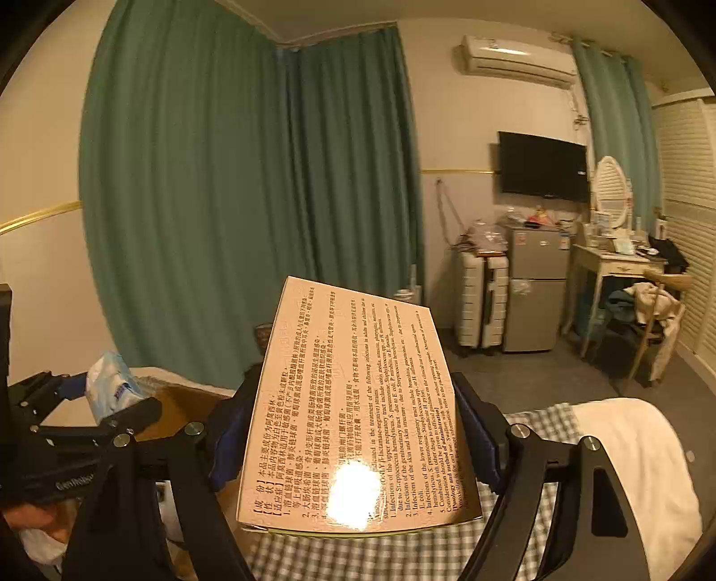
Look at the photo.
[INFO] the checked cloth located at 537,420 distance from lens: 40.1 cm
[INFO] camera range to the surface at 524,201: 154.9 cm
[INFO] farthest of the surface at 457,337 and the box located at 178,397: the surface at 457,337
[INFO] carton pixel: 353,402
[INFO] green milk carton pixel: no green milk carton visible
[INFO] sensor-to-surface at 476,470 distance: 7.4 cm
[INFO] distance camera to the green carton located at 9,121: green carton not visible
